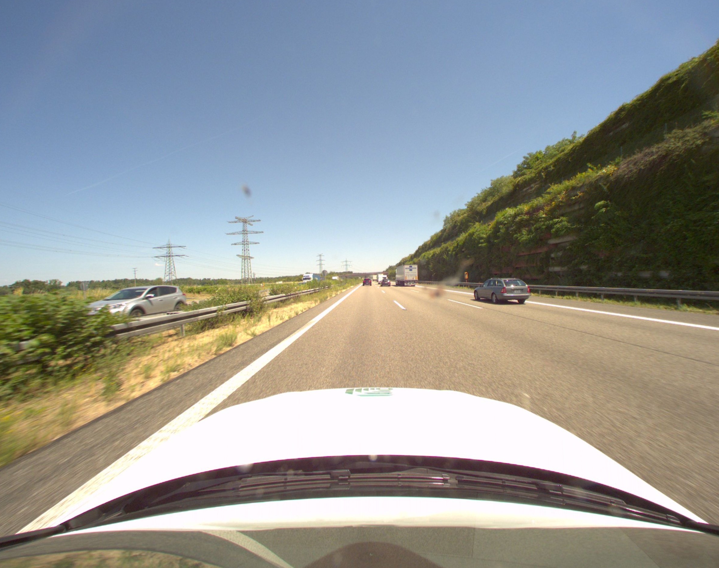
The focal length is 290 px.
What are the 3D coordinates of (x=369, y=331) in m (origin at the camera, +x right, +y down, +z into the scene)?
(0.30, 1.34, 8.51)

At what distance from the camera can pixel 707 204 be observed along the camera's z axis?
44.5ft

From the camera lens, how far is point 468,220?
212ft

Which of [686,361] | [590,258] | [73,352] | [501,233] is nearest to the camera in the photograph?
[73,352]

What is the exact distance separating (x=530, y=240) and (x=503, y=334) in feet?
81.6

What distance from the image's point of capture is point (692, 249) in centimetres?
1379

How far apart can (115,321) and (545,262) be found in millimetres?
29577

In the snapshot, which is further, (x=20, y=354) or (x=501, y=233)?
(x=501, y=233)

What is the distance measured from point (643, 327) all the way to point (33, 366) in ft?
42.1

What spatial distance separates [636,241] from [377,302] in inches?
629

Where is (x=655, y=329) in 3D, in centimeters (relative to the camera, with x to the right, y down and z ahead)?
(793, 121, 774)

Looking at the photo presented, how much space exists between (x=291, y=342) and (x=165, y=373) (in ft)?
9.01

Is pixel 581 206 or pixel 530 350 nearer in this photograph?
pixel 530 350

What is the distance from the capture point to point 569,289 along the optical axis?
60.6 feet

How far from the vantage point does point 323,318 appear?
1164 centimetres

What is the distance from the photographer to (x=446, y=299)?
773 inches

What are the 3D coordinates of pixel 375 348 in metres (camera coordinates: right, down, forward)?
(0.35, 1.38, 6.38)

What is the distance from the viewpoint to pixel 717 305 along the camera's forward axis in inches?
477

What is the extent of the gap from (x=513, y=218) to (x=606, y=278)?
16121mm

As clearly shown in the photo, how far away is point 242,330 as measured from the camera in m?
8.32

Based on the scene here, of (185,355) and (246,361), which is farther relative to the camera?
(185,355)

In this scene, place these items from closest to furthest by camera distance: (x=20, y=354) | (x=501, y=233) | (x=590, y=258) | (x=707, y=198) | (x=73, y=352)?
1. (x=20, y=354)
2. (x=73, y=352)
3. (x=707, y=198)
4. (x=590, y=258)
5. (x=501, y=233)

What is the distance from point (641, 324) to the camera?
8544 mm
